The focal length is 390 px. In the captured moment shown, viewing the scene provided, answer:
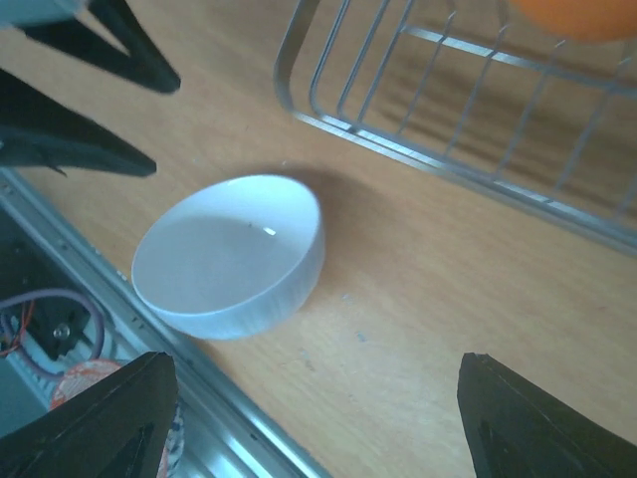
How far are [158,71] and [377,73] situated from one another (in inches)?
5.62

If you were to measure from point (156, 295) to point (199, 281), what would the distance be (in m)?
0.041

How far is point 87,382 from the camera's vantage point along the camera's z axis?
282 mm

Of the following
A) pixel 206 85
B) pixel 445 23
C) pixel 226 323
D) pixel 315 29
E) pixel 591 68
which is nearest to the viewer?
pixel 226 323

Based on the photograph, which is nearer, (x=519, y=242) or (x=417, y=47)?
(x=519, y=242)

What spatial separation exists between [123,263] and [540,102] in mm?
347

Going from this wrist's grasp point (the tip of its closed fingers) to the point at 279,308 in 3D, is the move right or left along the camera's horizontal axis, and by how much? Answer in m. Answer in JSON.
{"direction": "left", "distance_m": 0.020}

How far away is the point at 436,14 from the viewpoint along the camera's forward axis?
0.251 metres

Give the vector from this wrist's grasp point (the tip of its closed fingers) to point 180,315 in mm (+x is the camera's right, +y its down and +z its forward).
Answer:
(-68, 6, 101)

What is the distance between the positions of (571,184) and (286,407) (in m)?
0.242

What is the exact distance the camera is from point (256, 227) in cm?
29.0

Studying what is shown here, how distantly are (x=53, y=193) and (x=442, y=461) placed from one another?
416mm

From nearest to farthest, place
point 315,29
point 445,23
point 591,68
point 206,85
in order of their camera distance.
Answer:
point 591,68 < point 445,23 < point 315,29 < point 206,85

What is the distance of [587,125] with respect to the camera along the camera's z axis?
22.1cm

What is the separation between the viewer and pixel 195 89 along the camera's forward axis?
32.3 centimetres

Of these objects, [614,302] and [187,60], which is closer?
[614,302]

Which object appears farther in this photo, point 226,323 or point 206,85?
point 206,85

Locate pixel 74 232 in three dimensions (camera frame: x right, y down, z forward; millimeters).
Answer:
(-235, -4, 377)

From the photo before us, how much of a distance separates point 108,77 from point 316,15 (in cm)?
20.8

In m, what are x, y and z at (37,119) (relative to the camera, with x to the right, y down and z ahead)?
(-0.100, -0.042, 0.139)

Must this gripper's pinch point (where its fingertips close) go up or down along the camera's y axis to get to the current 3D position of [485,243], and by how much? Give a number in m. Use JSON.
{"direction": "up", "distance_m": 0.029}

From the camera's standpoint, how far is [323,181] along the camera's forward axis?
0.921 feet

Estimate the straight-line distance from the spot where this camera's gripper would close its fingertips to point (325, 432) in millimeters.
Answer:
215

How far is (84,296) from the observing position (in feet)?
1.190

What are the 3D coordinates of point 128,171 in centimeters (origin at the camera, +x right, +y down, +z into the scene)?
(-8.9, -3.1, 18.5)

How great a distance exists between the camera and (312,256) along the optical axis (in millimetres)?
214

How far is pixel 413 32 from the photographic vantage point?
0.843ft
